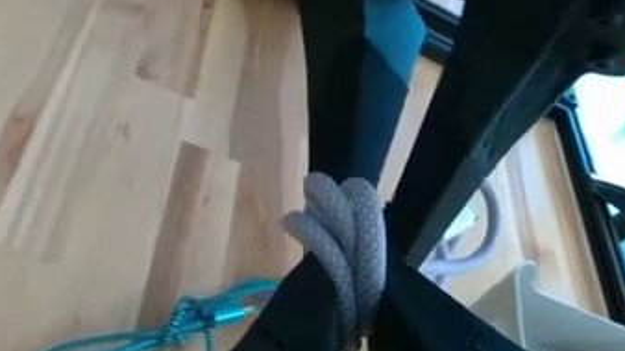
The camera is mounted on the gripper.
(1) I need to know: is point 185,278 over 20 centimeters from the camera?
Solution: yes
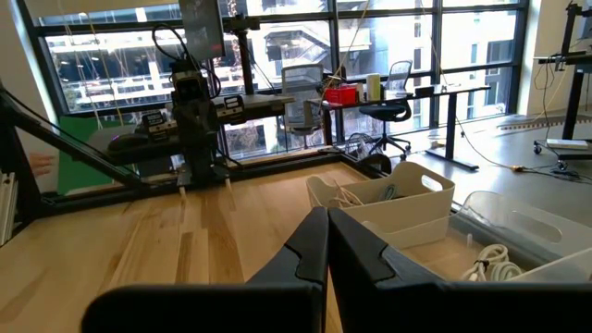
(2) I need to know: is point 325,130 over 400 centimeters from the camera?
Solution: no
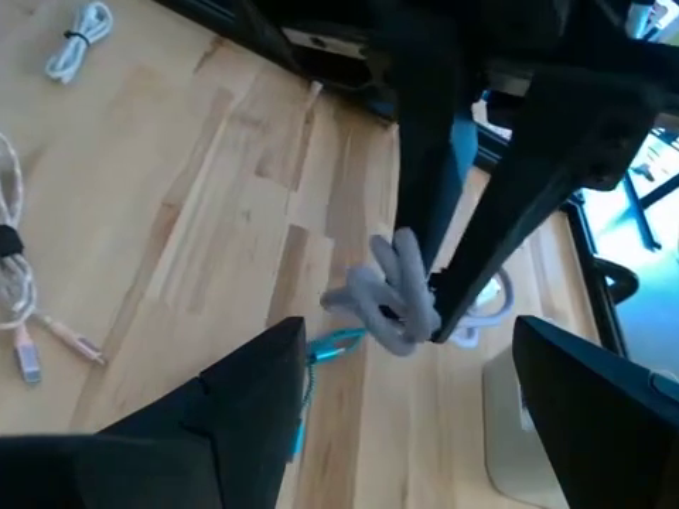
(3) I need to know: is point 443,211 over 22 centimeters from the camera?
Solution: no
